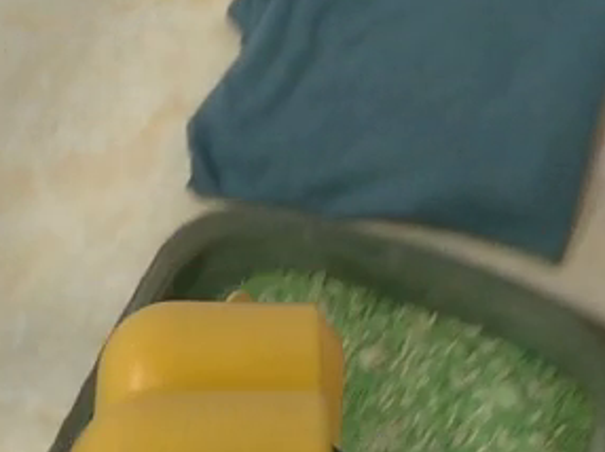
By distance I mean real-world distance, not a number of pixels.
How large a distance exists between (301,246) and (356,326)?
0.052 metres

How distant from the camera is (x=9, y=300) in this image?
1.740 ft

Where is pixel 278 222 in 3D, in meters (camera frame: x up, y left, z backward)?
(0.001, 0.012, -0.384)

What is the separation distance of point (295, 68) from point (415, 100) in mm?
78

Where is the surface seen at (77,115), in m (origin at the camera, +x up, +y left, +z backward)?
(0.080, 0.163, -0.594)

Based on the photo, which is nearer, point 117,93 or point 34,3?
point 117,93

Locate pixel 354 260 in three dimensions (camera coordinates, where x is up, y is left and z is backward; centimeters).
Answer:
(-1.8, -2.6, -43.3)

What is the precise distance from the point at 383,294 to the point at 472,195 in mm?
76

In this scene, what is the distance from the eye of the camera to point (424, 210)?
0.474 metres

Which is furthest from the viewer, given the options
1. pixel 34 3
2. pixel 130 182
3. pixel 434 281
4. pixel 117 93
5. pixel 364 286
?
pixel 34 3

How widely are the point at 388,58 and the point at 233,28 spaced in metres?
0.131

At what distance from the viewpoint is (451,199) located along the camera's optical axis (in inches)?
18.45

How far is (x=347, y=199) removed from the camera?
0.493 m

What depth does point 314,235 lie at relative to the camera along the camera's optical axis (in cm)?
38.6

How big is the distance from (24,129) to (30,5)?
0.126 meters

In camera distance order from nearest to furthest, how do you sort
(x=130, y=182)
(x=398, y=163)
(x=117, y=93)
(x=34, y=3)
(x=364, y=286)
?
(x=364, y=286), (x=398, y=163), (x=130, y=182), (x=117, y=93), (x=34, y=3)

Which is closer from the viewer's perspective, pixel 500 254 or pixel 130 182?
pixel 500 254

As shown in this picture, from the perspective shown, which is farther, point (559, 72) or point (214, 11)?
point (214, 11)

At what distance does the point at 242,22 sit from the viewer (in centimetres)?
57.2

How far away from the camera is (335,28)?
526 mm

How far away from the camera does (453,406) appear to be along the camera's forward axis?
0.412 m

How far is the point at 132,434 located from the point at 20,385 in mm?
472

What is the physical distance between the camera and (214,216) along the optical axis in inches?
15.11
